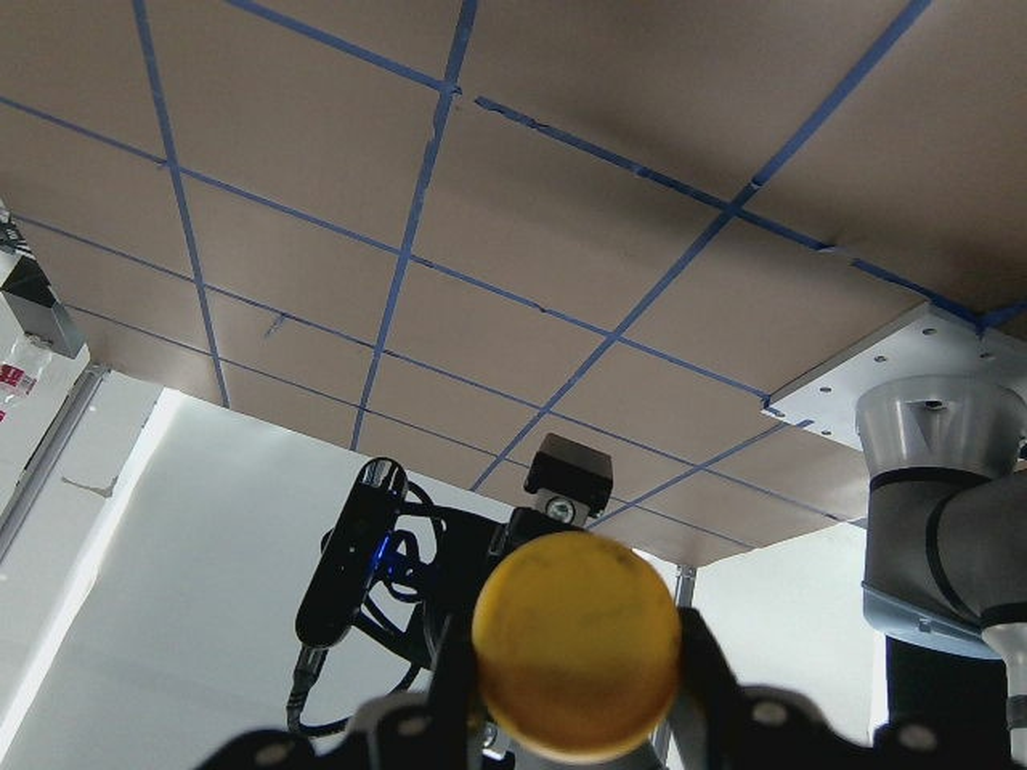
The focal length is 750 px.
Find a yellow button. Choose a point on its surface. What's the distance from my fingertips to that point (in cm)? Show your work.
Where the fingertips would meet: pixel (571, 653), depth ≈ 16.0 cm
Yellow button: pixel (575, 632), depth ≈ 13.8 cm
Forward = object depth − fingertip depth = 13.8 − 16.0 = -2.2 cm
Right of the fingertips ≈ -0.1 cm
Down from the fingertips ≈ -1.2 cm
Straight-line distance = √(forward² + right² + down²) = √((-2.2)² + (-0.1)² + (-1.2)²) = 2.5 cm
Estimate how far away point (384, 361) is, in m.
1.017
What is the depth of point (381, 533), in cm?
33.6
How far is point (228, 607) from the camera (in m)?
1.849
